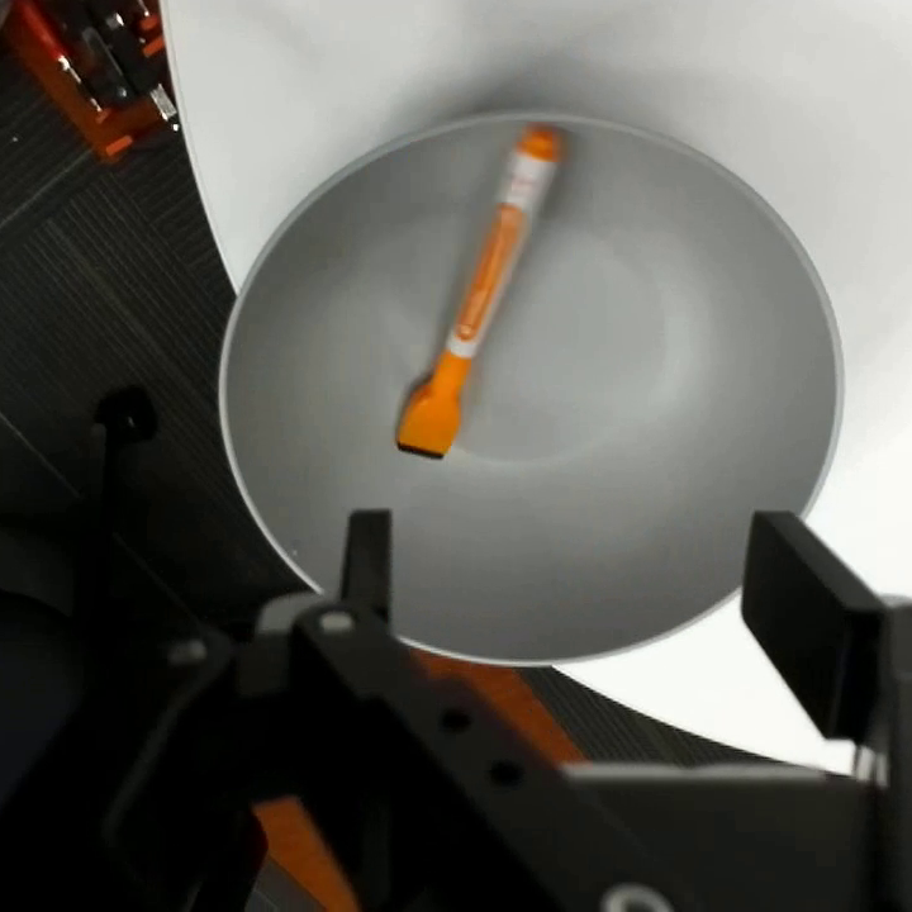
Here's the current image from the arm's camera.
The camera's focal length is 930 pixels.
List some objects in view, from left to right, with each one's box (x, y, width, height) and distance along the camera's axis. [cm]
- orange tool box: [1, 0, 175, 163]; 103.3 cm
- gray bowl: [220, 114, 621, 550]; 31.9 cm
- orange marker: [396, 125, 164, 334]; 33.3 cm

